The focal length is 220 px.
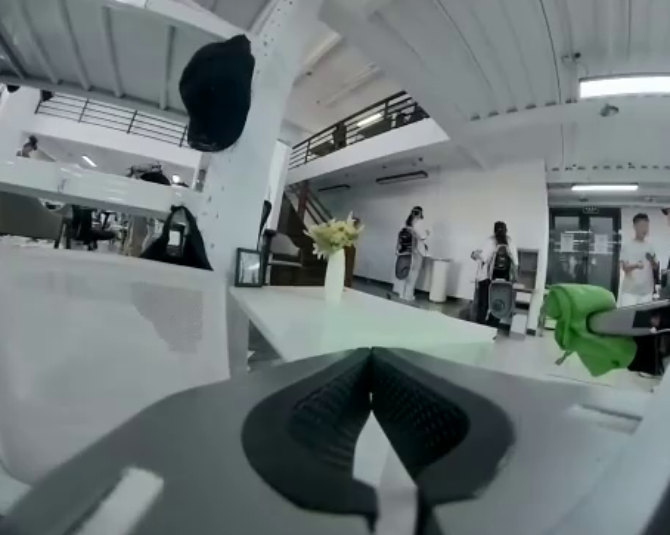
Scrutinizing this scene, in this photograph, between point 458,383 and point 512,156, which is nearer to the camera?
point 458,383

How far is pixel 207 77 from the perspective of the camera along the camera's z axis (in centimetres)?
30.0

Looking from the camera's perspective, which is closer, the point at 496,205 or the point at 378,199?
the point at 496,205

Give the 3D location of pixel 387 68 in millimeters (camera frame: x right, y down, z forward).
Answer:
(404, -1743, 1461)

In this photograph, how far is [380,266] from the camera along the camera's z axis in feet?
15.27

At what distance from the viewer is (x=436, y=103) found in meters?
1.90

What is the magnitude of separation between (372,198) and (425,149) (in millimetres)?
1956

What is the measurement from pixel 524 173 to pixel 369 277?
366.5 centimetres

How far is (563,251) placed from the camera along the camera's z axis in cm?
335.6

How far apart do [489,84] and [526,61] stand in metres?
0.50

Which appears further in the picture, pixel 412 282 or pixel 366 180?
pixel 366 180

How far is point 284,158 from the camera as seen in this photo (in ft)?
9.67

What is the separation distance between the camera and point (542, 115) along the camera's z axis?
155.7cm

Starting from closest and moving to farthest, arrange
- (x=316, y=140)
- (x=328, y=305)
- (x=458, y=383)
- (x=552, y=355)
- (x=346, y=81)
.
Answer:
(x=458, y=383) < (x=328, y=305) < (x=552, y=355) < (x=346, y=81) < (x=316, y=140)

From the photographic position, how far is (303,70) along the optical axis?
14.856 feet

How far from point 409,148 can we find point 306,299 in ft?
10.36

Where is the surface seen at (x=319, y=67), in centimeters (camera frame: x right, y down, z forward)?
(-54.8, -476.1, 413.5)

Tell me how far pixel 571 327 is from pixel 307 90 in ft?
22.16

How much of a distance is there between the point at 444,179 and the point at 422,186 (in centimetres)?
47.1

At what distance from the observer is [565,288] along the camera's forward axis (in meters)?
0.19

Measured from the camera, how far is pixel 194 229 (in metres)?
0.40

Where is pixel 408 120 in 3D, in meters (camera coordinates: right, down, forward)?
(1.260, -2.665, 3.336)

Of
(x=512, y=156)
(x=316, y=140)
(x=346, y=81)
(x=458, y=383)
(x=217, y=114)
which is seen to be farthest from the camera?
(x=316, y=140)
